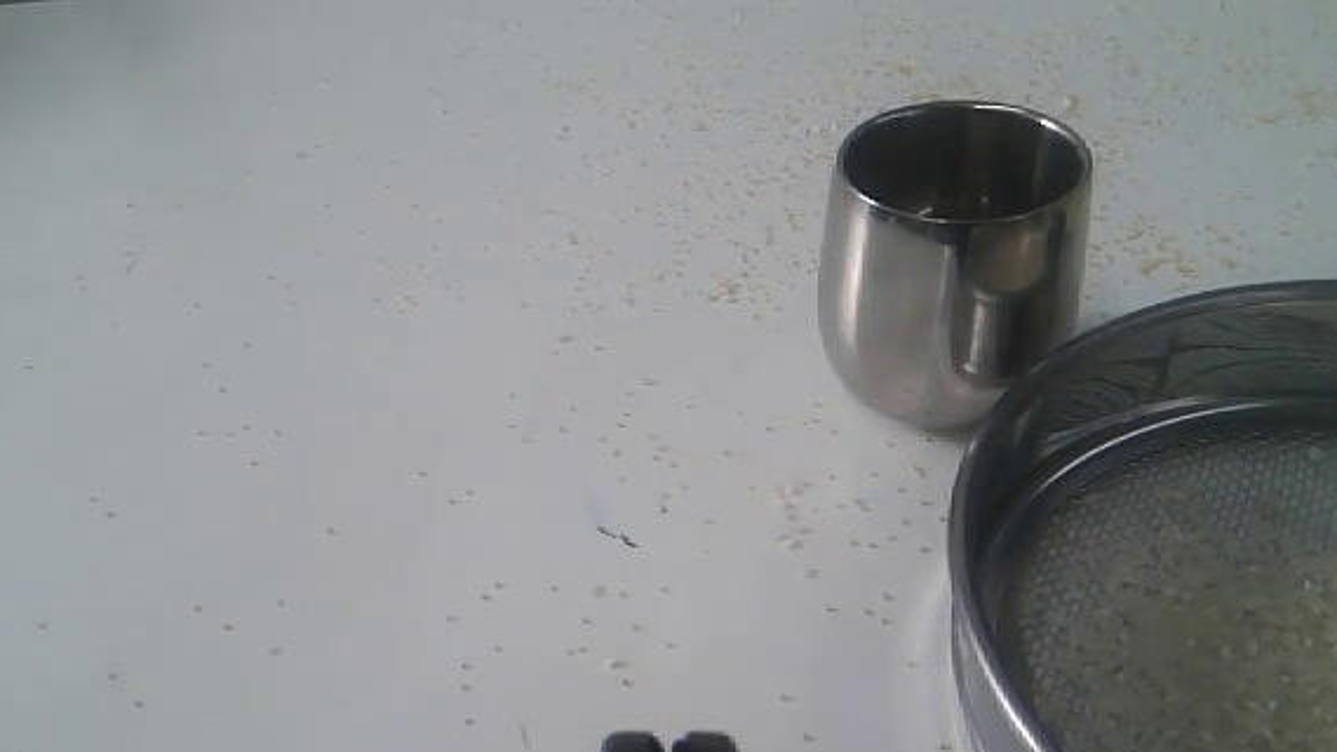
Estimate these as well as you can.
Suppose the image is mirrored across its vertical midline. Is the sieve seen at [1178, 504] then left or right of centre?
left
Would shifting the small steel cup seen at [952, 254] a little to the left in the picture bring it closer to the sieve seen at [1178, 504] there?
no
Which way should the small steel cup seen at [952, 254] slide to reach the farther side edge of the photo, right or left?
left
